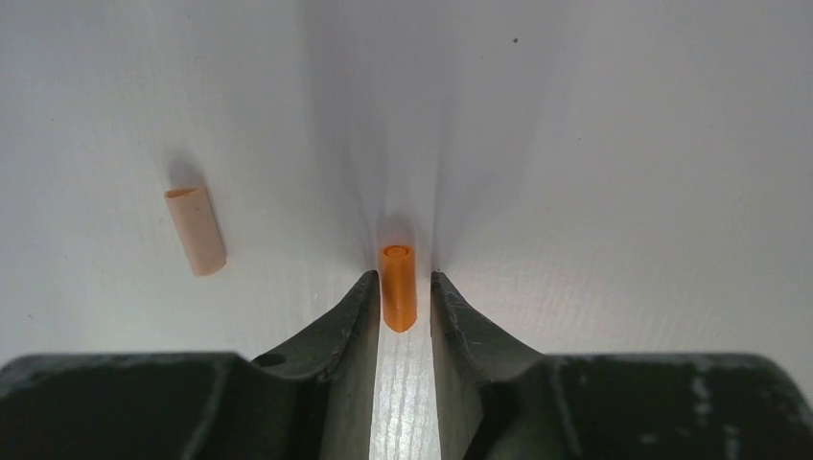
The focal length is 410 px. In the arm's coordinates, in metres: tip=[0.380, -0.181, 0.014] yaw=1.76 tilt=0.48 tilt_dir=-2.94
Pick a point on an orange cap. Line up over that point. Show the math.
Orange cap: at (396, 254)
Going straight down, the gripper lands at: (404, 280)
Gap right in the image ≈ -0.002 m
Gap up in the image ≈ 0.011 m
Image right, in the arm's axes = (cos(yaw), sin(yaw)) = (cos(1.76), sin(1.76)) = (-0.188, 0.982)
Image up, in the arm's axes = (-sin(yaw), cos(yaw)) = (-0.982, -0.188)
Move = gap right × image right + gap up × image up = -0.002 × (-0.188, 0.982) + 0.011 × (-0.982, -0.188) = (-0.010, -0.004) m
Target = tip + move = (0.380, -0.181) + (-0.010, -0.004) = (0.370, -0.185) m
Length of the move = √((-0.010)² + (-0.004)²) = 0.011 m
Already lined up (within 0.02 m)? 0.011 < 0.02, so yes
